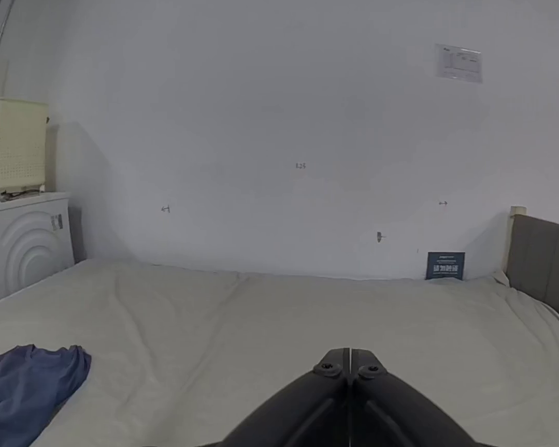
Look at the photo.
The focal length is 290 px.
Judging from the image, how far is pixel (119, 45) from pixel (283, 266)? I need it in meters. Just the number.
1.47

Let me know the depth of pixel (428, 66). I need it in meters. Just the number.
1.02

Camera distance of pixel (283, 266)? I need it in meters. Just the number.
1.28

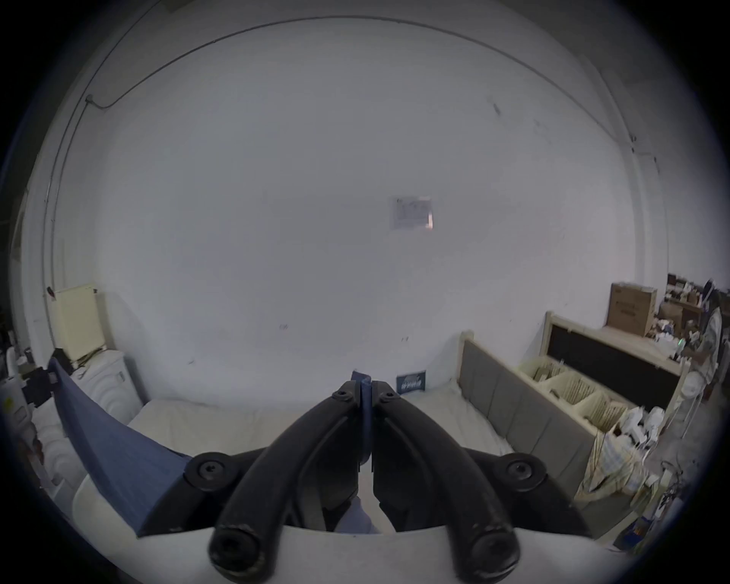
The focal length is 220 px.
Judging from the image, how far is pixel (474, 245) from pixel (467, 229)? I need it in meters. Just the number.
0.10

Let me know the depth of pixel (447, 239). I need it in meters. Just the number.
1.04

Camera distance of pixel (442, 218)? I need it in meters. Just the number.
1.02

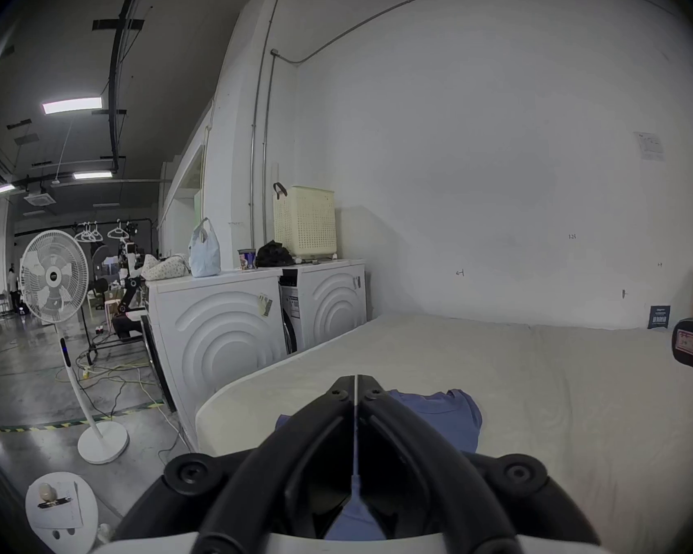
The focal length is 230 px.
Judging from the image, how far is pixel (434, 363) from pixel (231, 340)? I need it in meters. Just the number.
0.76

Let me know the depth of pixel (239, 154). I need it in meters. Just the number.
1.67

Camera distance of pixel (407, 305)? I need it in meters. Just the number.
1.48

